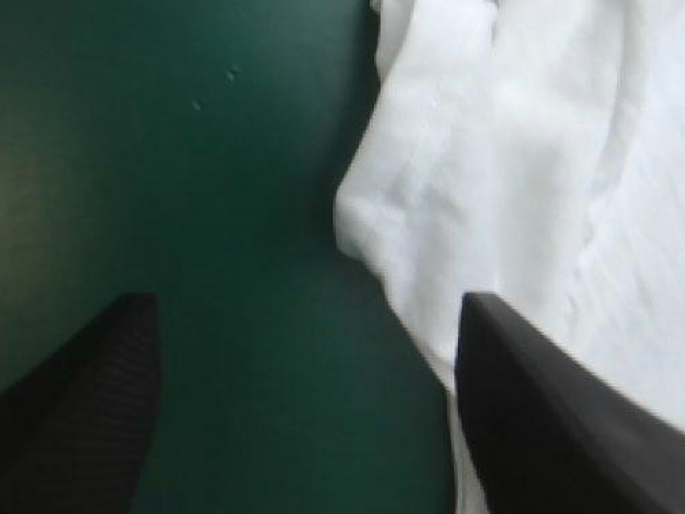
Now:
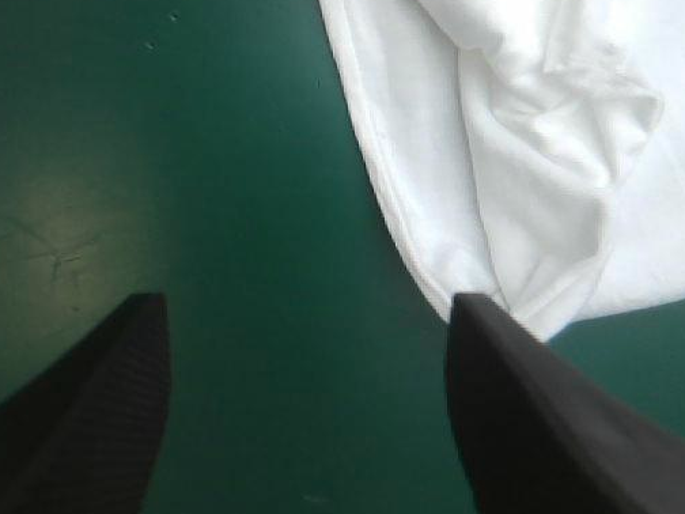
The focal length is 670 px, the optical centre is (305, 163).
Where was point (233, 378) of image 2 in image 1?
[243, 499]
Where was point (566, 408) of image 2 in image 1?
on the gripper
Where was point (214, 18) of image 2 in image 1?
[279, 80]
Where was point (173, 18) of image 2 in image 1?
[229, 72]
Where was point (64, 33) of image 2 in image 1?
[91, 72]
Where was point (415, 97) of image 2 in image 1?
[502, 204]
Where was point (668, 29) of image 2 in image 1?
out of view
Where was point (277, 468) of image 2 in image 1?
out of view
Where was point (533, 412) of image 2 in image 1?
on the gripper
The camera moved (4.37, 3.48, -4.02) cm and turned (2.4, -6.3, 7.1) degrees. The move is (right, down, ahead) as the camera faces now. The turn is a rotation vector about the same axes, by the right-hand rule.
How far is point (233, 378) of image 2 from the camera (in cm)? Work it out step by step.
Same point in image 1: (243, 499)
Lens distortion: small
With the camera's turn undone = (243, 499) rotated by (-2.4, 6.3, -7.1) degrees = (361, 535)
Disparity in y = 535 - 378 = 157 px
Pixels from centre = 535 - 163 = 372 px
Depth = (focal length * move down - pixels from centre * move ahead) / disparity = (670 * 3.48 - 372 * (-4.02)) / 157 = (2331.6 - (-1495.44)) / 157 = 3827.04 / 157 = 24.4 cm
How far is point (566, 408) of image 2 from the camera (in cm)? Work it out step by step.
Same point in image 1: it moves with the camera, so can't triangulate
Estimated depth ≈ 8.0 cm
